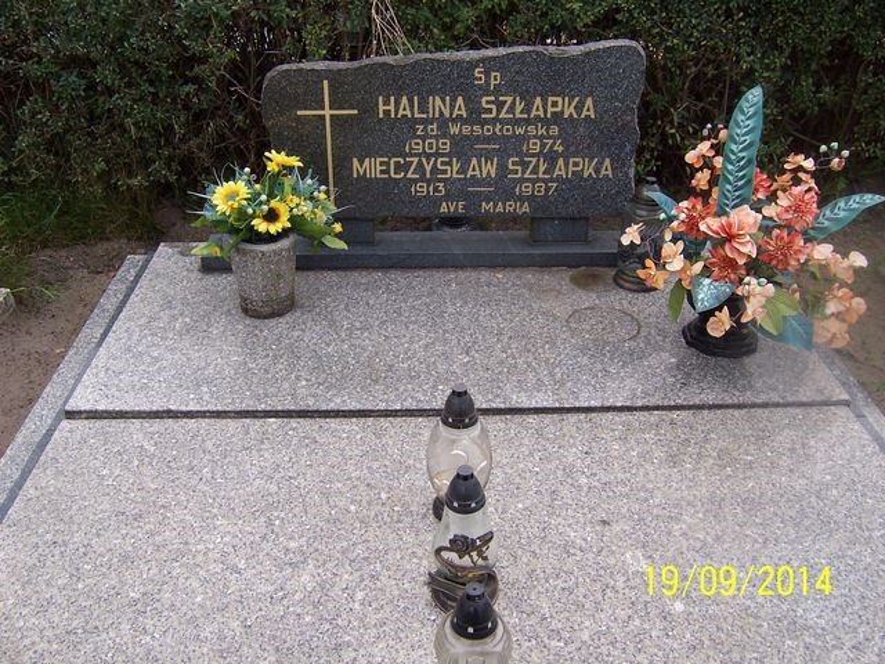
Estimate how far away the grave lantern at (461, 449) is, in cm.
150.1
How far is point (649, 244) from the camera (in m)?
2.152
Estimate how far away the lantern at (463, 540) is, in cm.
134.2
